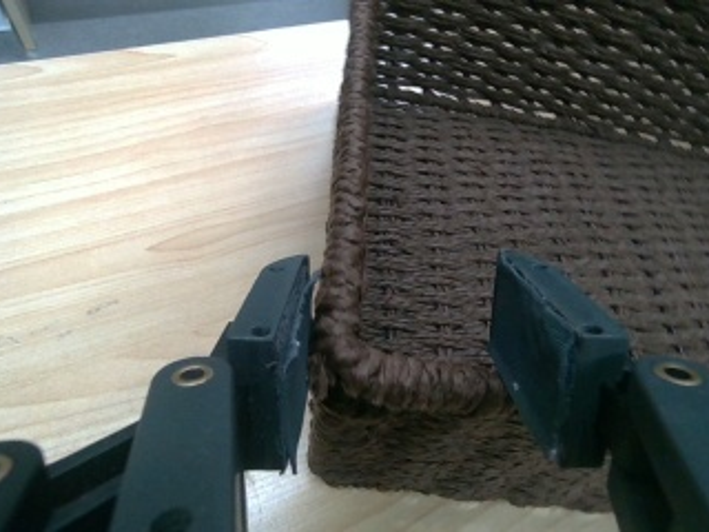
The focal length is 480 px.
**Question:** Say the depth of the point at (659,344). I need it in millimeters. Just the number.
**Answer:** 244

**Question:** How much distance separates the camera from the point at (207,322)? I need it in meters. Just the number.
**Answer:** 0.227

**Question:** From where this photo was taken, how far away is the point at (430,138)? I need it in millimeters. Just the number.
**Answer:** 306

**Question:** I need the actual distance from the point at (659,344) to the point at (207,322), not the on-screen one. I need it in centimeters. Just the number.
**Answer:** 22.6

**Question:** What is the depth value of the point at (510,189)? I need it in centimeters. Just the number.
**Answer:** 29.1

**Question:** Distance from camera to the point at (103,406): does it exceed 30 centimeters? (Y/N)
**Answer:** N

